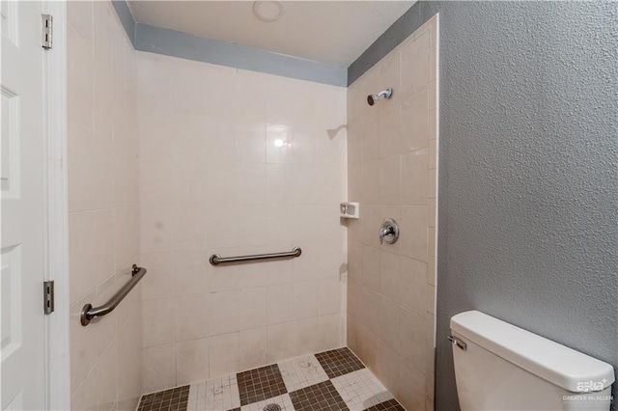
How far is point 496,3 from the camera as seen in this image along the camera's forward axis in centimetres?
88

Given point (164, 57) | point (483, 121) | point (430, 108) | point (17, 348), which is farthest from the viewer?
point (164, 57)

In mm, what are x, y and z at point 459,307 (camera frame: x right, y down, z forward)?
(628, 426, 1021)

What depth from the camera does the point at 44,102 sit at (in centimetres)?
65

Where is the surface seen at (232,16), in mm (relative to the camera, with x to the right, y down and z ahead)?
(-412, -1012, 1311)

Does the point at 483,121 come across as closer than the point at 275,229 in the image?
Yes

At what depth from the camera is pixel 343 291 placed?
6.07 feet

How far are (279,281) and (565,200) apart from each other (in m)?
1.45

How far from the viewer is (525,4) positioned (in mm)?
796

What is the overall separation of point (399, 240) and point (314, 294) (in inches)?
30.2

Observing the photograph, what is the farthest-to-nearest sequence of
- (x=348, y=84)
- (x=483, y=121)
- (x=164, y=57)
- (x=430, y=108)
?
(x=348, y=84)
(x=164, y=57)
(x=430, y=108)
(x=483, y=121)

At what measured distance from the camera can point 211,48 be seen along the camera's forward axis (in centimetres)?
150

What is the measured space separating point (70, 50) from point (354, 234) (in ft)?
5.27

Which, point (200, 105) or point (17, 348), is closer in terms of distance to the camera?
point (17, 348)

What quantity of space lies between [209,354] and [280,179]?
119cm

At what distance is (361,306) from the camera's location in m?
1.68

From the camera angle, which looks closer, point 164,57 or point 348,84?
point 164,57

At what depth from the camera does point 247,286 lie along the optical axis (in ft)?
5.24

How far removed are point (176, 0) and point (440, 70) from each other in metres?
1.32

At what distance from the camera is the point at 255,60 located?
5.20 feet

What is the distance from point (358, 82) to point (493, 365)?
5.42ft

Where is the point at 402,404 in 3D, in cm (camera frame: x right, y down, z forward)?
(51, 110, 134)

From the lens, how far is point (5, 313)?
0.53m
